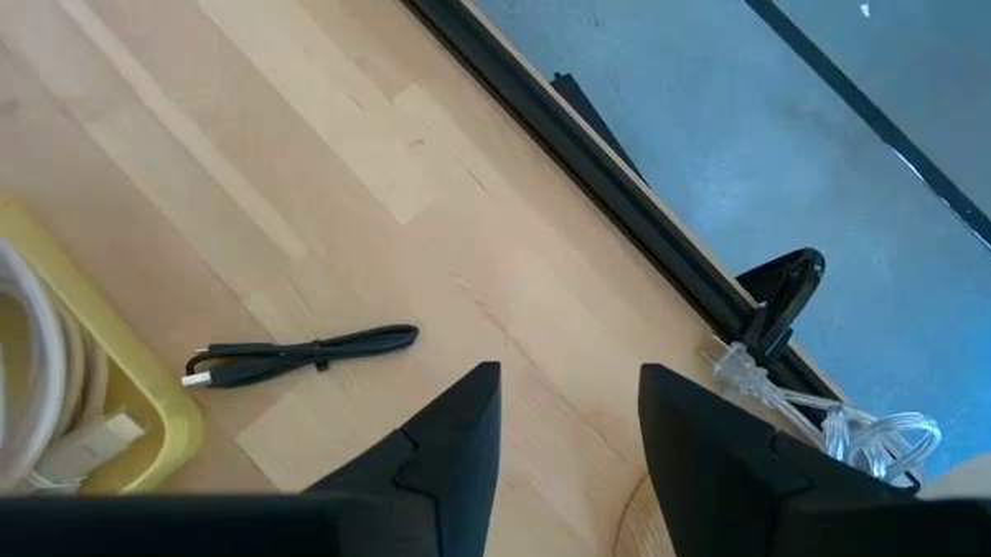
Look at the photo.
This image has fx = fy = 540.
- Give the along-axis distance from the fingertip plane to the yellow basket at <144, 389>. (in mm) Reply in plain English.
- To be level with the yellow basket at <144, 389>, the gripper must still advance 87 millimeters.
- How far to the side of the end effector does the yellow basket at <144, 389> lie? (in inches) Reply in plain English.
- Compared with the fingertips, the yellow basket at <144, 389> sits off to the side by 6.3 inches to the left.
